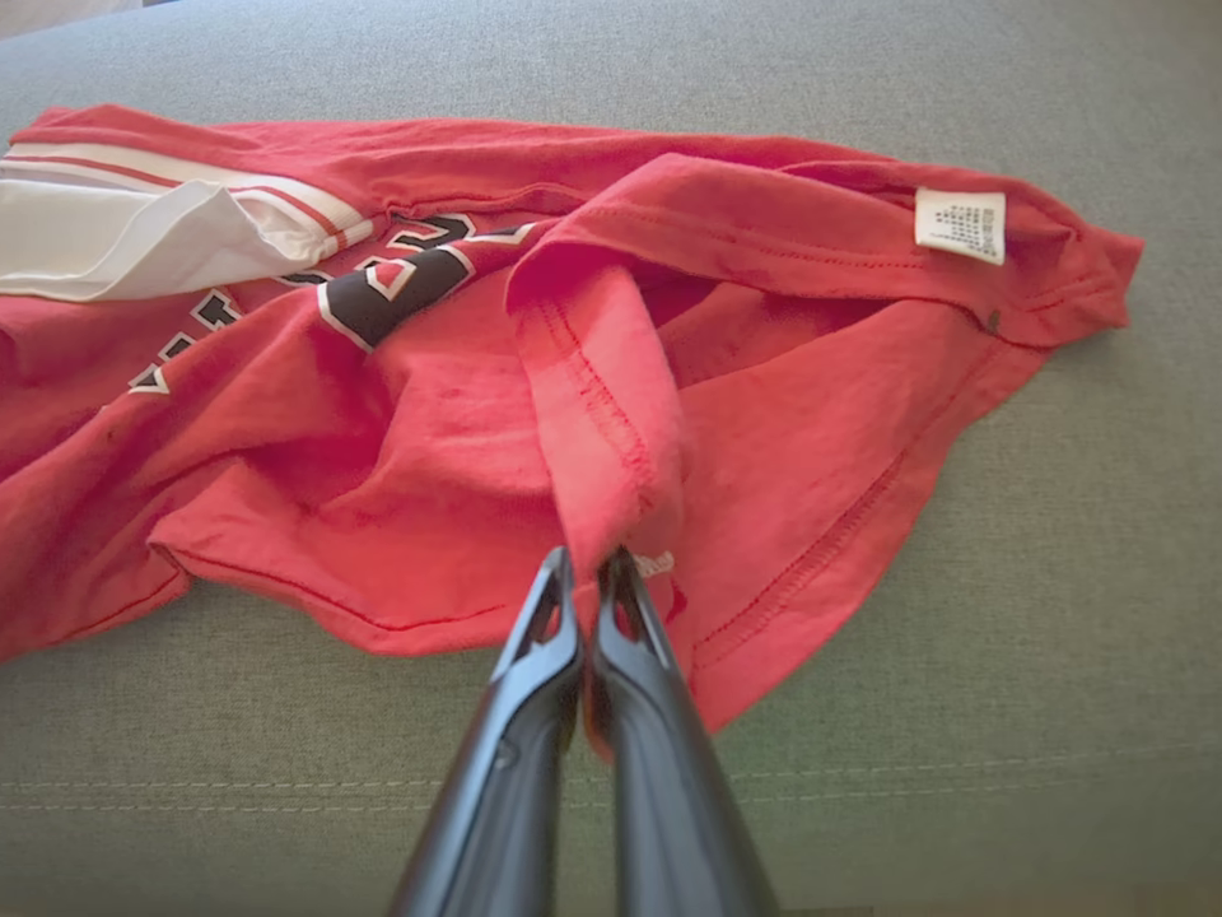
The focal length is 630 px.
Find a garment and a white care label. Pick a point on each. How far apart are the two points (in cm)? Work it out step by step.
Garment: at (698, 367), depth ≈ 19.3 cm
White care label: at (959, 218), depth ≈ 19.0 cm
Offset across the image ≈ 9.2 cm
Depth offset = 19.3 − 19.0 = 0.3 cm
Straight-line distance = √(offset across the image² + depth offset²) = √(9.2² + 0.3²) = 9.2 cm
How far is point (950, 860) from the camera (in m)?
0.18
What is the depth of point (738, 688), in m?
0.14
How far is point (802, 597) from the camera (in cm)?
15.5
